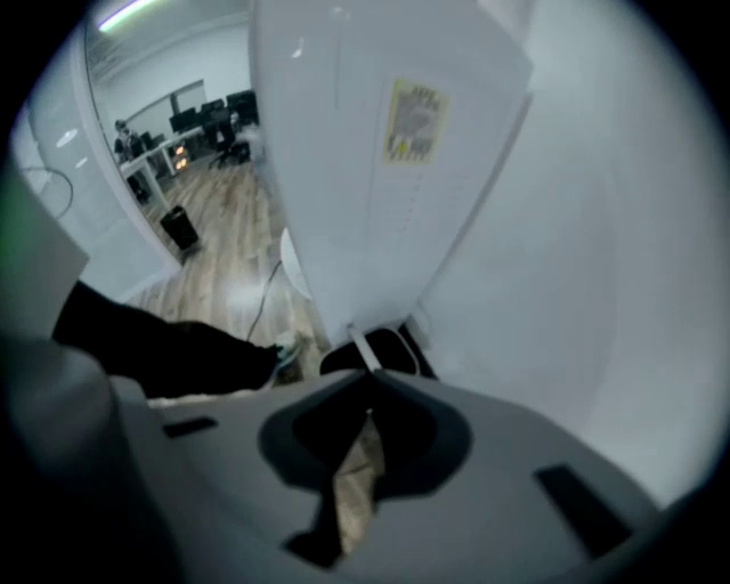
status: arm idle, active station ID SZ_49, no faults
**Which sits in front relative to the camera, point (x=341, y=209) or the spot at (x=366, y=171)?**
The spot at (x=366, y=171) is closer to the camera.

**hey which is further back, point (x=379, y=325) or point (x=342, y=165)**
Farther: point (x=379, y=325)

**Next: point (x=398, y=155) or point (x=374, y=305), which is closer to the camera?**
Point (x=398, y=155) is closer to the camera.

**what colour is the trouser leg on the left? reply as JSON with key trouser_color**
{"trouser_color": "black"}

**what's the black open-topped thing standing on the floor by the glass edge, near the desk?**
A trash bin

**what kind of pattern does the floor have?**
Wood-grain planks

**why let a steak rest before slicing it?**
Resting helps the meat hold on to its juices when it's cut.

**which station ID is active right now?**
The active station ID is SZ_49.

